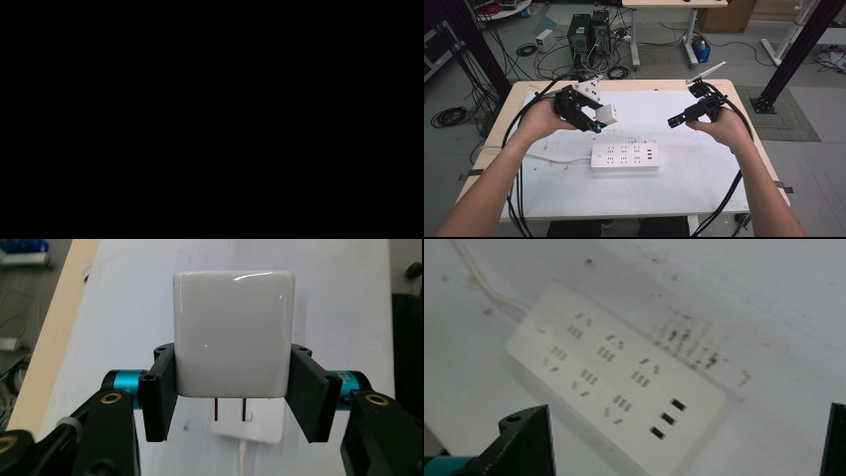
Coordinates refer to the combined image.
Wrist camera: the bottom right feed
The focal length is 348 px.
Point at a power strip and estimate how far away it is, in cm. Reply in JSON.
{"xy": [617, 374], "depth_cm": 29.9}
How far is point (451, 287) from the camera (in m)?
0.43
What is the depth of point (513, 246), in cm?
41.4
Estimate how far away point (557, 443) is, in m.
0.34
